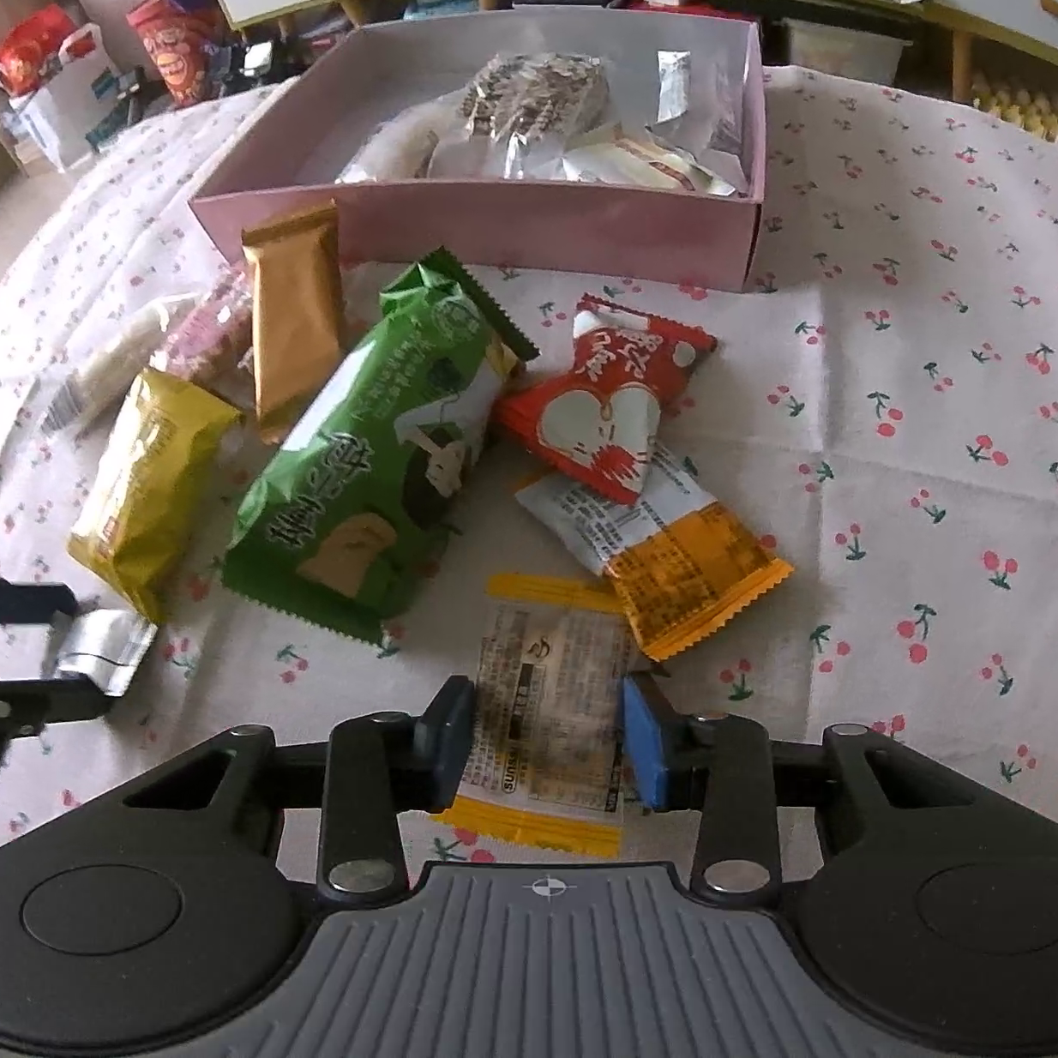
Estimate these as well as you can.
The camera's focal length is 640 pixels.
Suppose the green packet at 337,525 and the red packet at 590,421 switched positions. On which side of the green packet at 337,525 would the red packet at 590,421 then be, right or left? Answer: left
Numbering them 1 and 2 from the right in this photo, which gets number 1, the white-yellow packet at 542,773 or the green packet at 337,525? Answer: the white-yellow packet
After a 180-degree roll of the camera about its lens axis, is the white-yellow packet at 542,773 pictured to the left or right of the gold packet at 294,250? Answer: left
